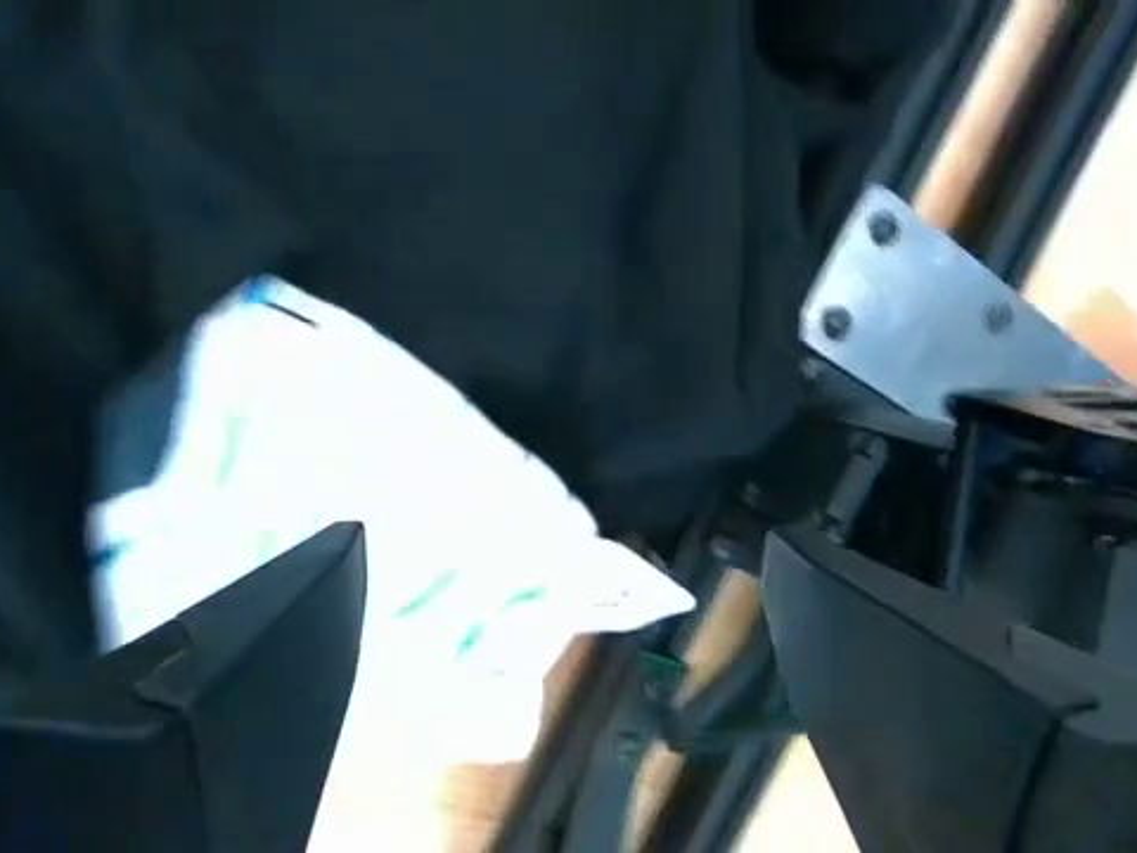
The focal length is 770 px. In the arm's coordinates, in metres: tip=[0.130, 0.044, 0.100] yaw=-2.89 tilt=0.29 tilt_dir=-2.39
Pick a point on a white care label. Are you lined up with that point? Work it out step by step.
White care label: pixel (375, 439)
Spot straight below the gripper: (487, 456)
Error right in the picture ≈ -0.023 m
Error up in the picture ≈ 0.006 m
Picture right, in the arm's axes = (cos(yaw), sin(yaw)) = (cos(-2.89), sin(-2.89)) = (-0.969, -0.249)
Picture up, in the arm's axes = (-sin(yaw), cos(yaw)) = (0.249, -0.969)
Move = error right × picture right + error up × picture up = -0.023 × (-0.969, -0.249) + 0.006 × (0.249, -0.969) = (0.024, 0.000) m
Target = tip + move = (0.130, 0.044) + (0.024, 0.000) = (0.154, 0.044) m
Length of the move = √(0.024² + 0.000²) = 0.024 m
Lined up (within 0.02 m)? 0.024 ≥ 0.02, so no
